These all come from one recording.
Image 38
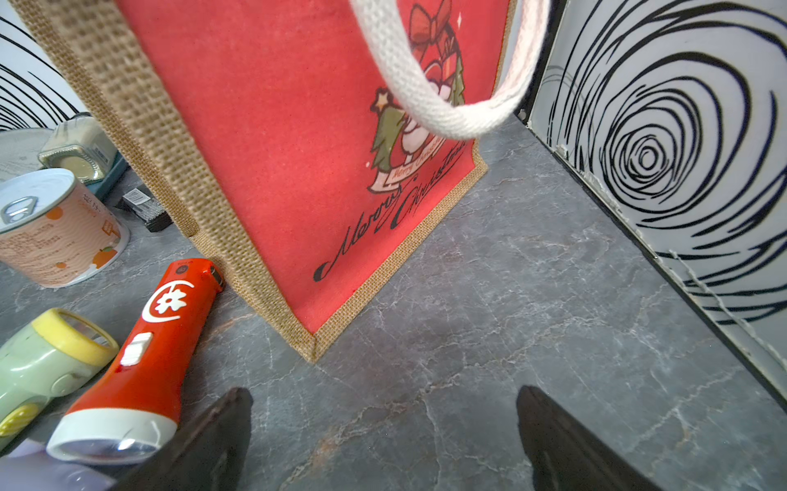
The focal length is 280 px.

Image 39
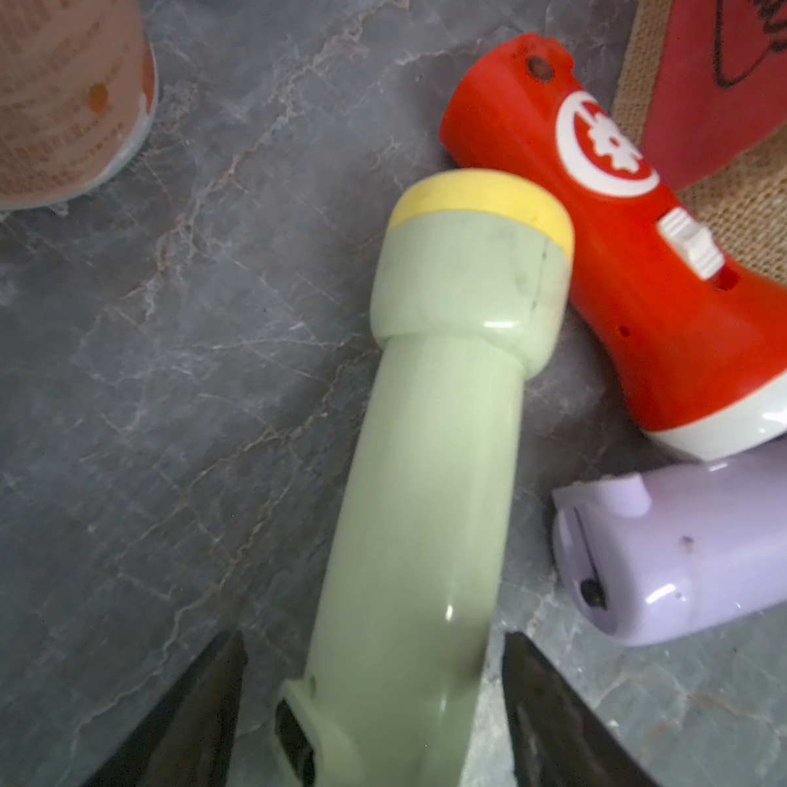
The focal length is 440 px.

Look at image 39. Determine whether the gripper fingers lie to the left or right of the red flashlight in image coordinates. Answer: Left
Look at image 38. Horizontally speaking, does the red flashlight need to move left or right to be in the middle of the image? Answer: Right
